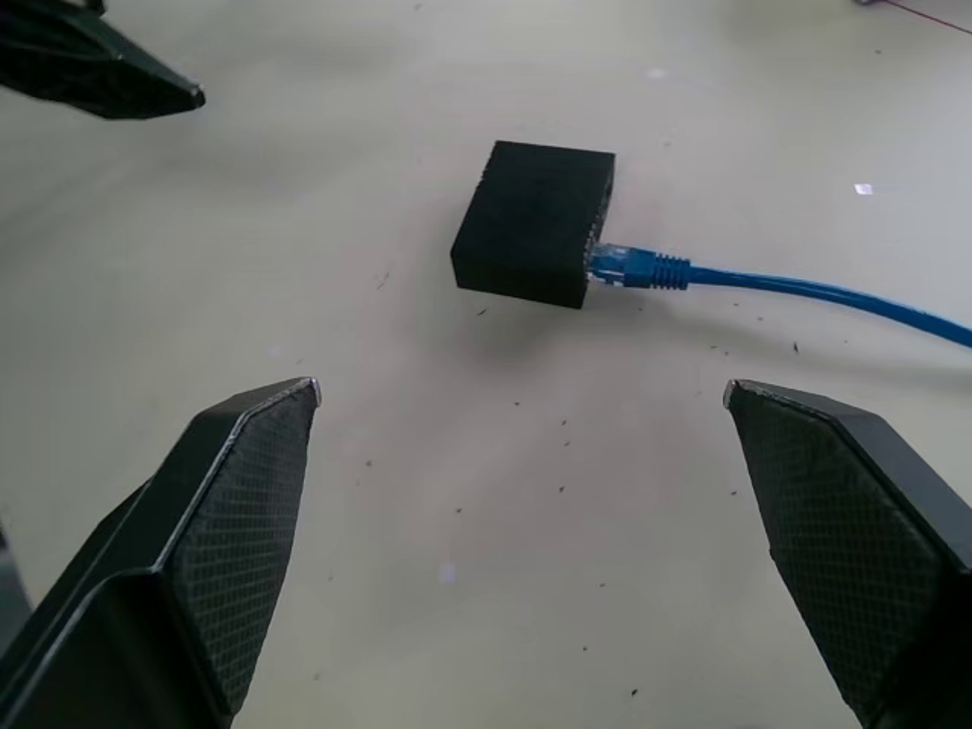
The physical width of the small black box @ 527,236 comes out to 4 cm.
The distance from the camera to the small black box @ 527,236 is 19 cm.
